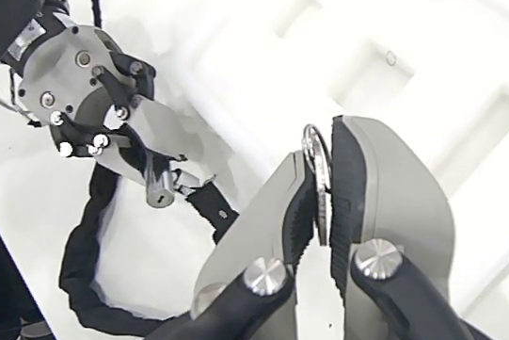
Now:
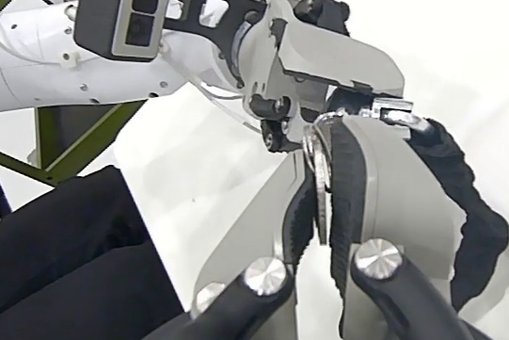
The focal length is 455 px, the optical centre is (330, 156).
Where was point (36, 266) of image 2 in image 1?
out of view
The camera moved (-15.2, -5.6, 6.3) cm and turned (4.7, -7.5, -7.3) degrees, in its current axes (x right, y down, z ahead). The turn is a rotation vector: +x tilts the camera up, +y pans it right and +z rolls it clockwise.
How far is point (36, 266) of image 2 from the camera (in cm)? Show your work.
Same point in image 1: out of view, so can't triangulate
Depth: about 70.7 cm
